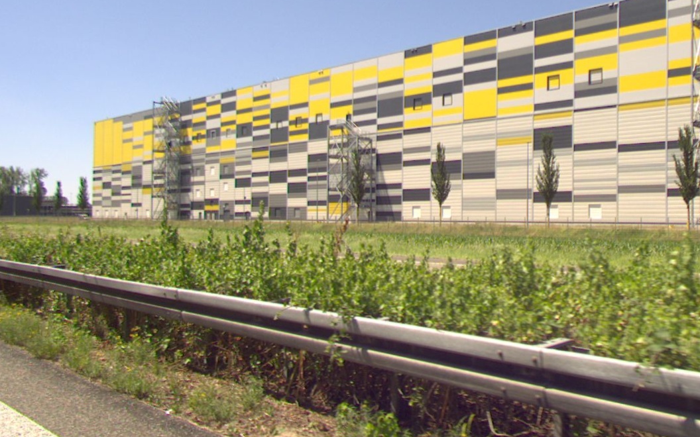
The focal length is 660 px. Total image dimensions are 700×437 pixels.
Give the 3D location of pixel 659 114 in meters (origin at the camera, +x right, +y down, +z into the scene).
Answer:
(37.17, -12.12, 74.66)

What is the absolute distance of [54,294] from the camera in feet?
37.7

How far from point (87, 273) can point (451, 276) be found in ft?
14.1

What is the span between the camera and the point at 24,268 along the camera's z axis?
9.77 meters

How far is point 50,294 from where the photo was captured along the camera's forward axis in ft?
36.4

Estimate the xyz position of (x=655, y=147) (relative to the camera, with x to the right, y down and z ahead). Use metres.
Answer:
(36.89, -8.34, 75.06)

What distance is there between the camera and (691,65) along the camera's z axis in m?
71.9

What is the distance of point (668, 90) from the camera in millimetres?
73922

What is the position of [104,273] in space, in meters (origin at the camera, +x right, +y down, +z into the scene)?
(-2.70, 0.59, 7.94)

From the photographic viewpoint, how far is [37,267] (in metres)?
9.25

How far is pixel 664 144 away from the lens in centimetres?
7413

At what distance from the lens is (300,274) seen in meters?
7.71

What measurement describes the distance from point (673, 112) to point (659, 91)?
316cm

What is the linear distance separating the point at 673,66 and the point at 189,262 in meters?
79.4

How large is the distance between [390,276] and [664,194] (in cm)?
7709

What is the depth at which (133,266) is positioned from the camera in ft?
25.1
